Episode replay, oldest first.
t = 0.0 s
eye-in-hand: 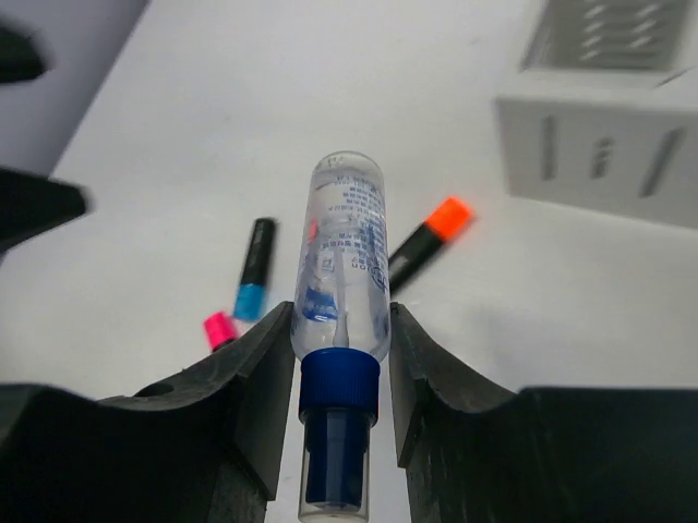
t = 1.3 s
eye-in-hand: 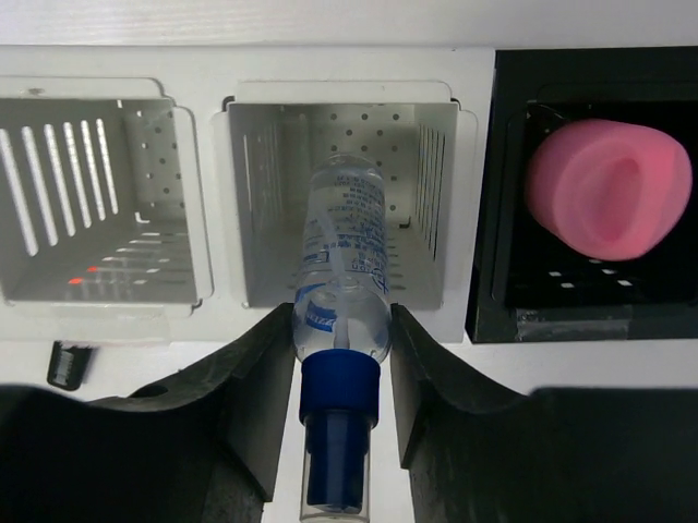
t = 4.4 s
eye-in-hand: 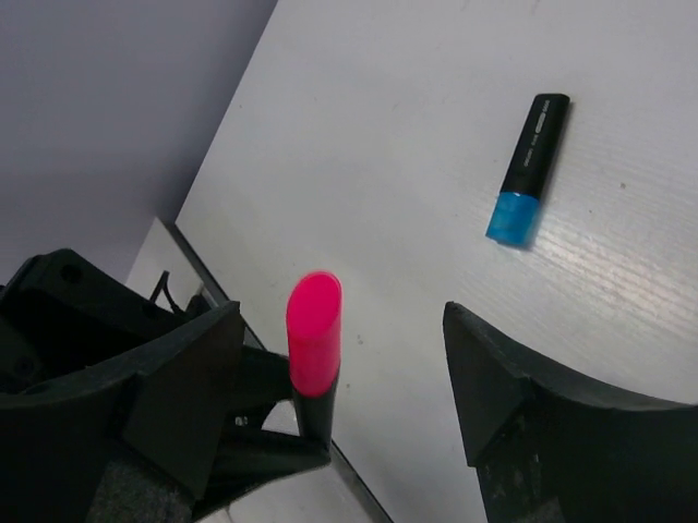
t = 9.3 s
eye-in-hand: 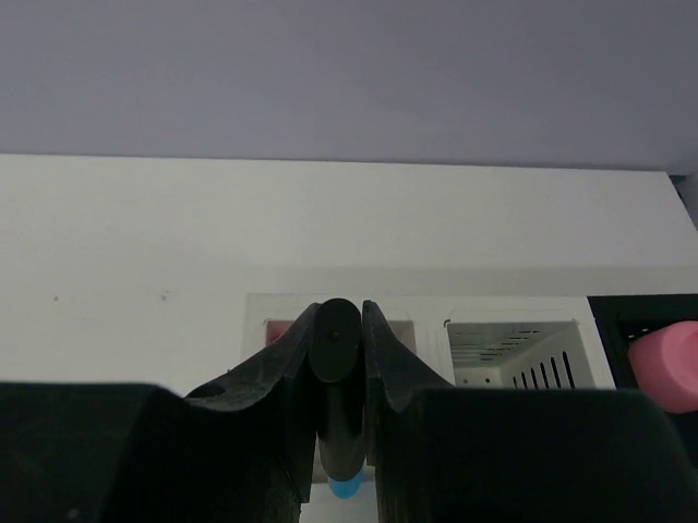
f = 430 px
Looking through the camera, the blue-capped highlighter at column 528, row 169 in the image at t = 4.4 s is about 281 millimetres away.
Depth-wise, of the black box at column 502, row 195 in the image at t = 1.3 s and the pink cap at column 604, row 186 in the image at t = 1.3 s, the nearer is the pink cap.
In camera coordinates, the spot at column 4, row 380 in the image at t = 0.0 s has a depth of 519 millimetres.
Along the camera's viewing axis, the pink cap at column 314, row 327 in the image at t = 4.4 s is 122 millimetres out.
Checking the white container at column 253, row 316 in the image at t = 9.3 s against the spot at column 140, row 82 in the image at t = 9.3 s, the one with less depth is the white container at column 253, row 316 in the image at t = 9.3 s.
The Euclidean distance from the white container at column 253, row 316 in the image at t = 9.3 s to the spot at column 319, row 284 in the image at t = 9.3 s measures 158 millimetres.
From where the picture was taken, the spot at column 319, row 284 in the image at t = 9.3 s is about 367 millimetres away.
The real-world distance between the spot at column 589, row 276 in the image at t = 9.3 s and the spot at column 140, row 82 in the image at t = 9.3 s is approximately 431 millimetres.
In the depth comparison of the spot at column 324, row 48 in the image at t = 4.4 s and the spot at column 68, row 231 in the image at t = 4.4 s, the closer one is the spot at column 324, row 48 in the image at t = 4.4 s.
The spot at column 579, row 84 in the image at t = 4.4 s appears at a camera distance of 284 millimetres.
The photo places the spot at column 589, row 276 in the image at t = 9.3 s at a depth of 406 millimetres.
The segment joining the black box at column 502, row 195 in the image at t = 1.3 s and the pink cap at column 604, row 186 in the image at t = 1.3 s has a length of 32 millimetres.
